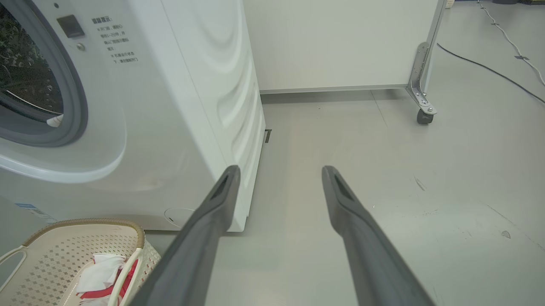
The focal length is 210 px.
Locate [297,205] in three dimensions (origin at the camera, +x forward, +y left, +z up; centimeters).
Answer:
(56.4, -7.3, -9.8)

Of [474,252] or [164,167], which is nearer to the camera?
[164,167]

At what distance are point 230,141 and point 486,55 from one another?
163.8 cm

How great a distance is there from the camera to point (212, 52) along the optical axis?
35.6cm

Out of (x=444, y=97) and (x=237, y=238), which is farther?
(x=444, y=97)

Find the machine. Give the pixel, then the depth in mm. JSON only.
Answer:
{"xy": [170, 106], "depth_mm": 257}

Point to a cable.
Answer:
(490, 67)

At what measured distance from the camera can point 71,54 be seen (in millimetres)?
238

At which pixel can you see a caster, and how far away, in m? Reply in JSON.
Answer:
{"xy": [421, 114], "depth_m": 0.706}

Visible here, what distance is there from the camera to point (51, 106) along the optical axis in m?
0.385

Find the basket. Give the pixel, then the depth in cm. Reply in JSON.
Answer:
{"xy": [84, 223], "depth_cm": 43.2}

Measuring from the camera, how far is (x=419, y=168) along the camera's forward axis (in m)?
0.588

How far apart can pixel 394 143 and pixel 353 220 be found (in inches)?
28.25

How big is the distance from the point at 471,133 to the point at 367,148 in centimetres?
34.2

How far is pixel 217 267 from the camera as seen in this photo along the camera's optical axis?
47.7 centimetres

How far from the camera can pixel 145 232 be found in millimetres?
555

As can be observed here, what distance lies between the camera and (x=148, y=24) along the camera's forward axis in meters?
0.206

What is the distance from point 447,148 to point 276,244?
0.599m

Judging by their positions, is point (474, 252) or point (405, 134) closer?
point (474, 252)

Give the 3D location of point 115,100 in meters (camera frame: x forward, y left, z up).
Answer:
(0.268, 0.201, 0.090)

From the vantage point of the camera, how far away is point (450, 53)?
1183 millimetres
